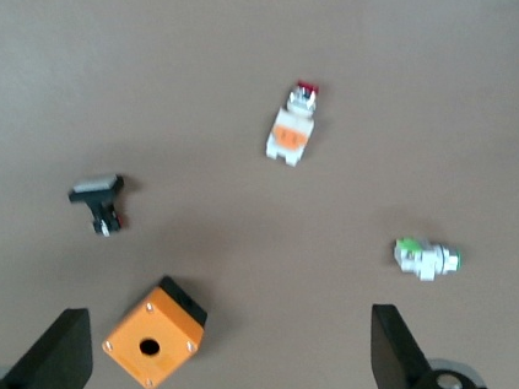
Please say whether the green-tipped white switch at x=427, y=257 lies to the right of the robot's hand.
Yes
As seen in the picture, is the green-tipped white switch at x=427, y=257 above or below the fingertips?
Above
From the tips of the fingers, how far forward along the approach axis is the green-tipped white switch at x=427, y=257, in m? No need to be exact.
0.32 m
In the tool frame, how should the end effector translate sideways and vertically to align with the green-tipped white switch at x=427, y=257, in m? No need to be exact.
Right by 0.18 m, down by 0.09 m
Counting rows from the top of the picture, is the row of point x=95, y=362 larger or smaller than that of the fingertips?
Larger
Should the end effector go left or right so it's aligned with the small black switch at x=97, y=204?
Left
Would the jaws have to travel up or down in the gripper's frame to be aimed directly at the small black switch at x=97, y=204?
Down
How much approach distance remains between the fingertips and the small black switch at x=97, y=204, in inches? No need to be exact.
13 in
